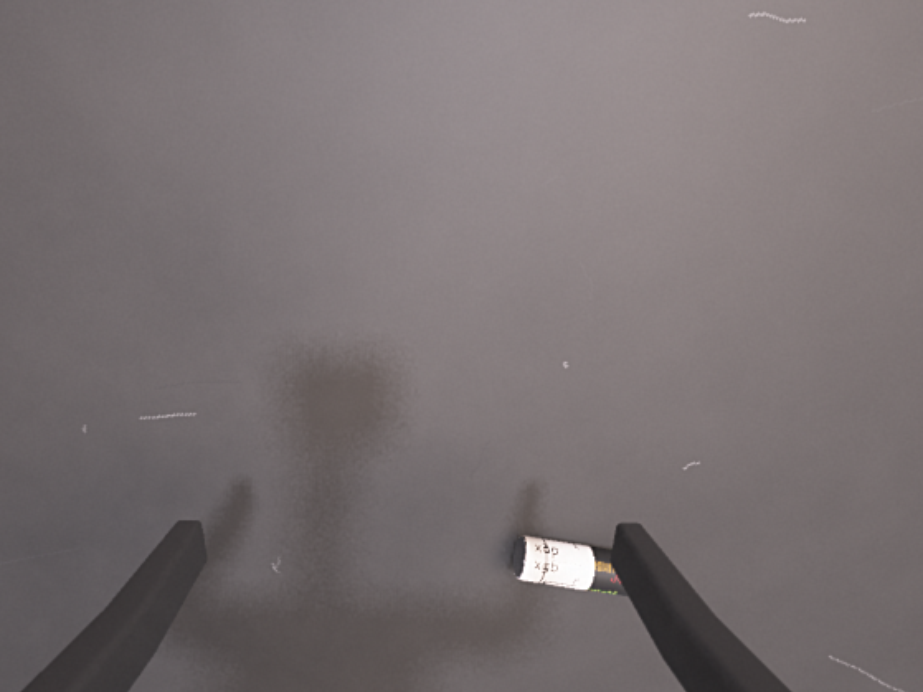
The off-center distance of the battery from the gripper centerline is 5.1 cm to the right.
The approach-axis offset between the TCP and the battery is 4.4 cm.
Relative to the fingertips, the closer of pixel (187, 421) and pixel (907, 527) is pixel (187, 421).
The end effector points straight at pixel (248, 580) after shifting 5.8 cm to the left and 6.2 cm down.
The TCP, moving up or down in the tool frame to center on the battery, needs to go 4.2 cm down.
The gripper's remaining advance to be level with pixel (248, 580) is 6.0 cm.
